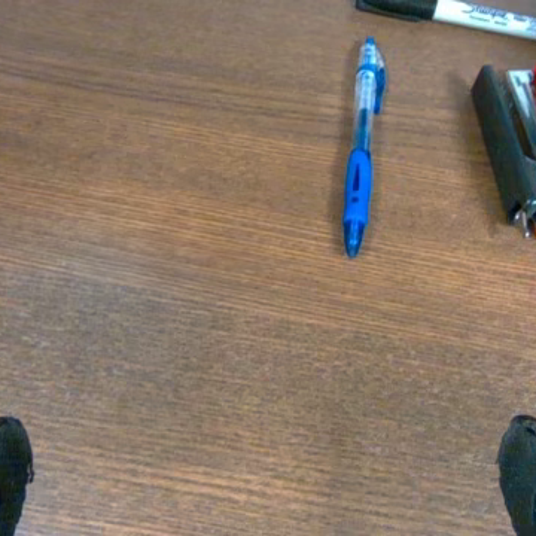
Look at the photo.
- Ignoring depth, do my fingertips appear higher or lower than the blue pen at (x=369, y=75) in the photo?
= lower
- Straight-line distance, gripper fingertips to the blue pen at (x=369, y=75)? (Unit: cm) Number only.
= 21.9
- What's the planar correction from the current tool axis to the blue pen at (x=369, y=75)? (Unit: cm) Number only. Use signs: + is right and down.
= [5.3, -5.2]
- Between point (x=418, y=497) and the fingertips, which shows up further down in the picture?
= point (x=418, y=497)
